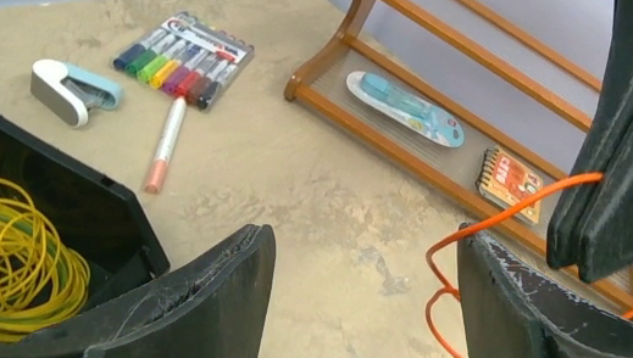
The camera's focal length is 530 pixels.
Please report the distance between the lens and the point at (88, 236).
A) 0.06 meters B) 0.11 meters C) 0.38 meters D) 0.21 meters
Answer: C) 0.38 meters
Judge whether the point at (315, 43) lies more than 0.3 meters away from the camera.
A) Yes B) No
Answer: A) Yes
Any idea how far the point at (487, 309) is from the point at (88, 236)?
A) 0.48 meters B) 0.34 meters
Answer: B) 0.34 meters
